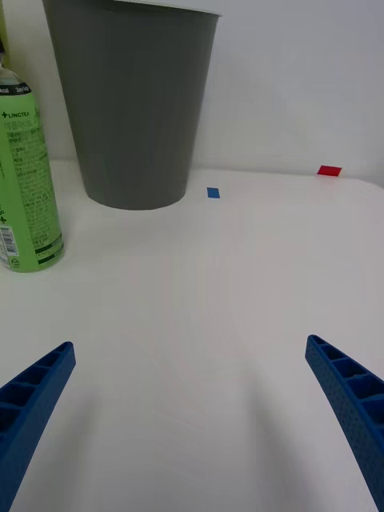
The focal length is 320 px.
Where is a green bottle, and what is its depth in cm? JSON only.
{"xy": [26, 176], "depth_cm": 26.1}
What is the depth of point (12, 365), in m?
0.232
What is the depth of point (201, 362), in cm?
24.9
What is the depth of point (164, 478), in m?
0.183
